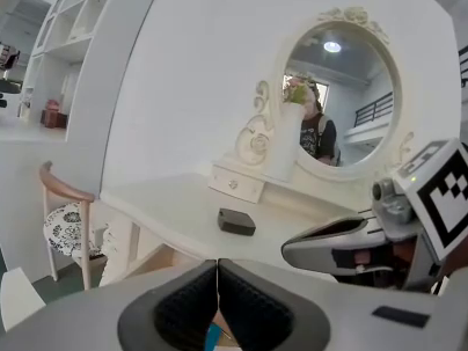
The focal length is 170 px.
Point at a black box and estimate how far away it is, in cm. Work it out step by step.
Pixel: (238, 222)
Opposite edges: (218, 218), (255, 227)
Span in the image = sqrt((255 - 218)^2 + (227 - 218)^2) = 38 px
True span ≈ 7.0 cm
Depth = focal length * true span / span in the image = 170 * 7.0 / 38 = 31.3 cm
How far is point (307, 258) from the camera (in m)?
0.153
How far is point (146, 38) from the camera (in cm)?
76.0
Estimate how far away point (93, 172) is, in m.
0.851
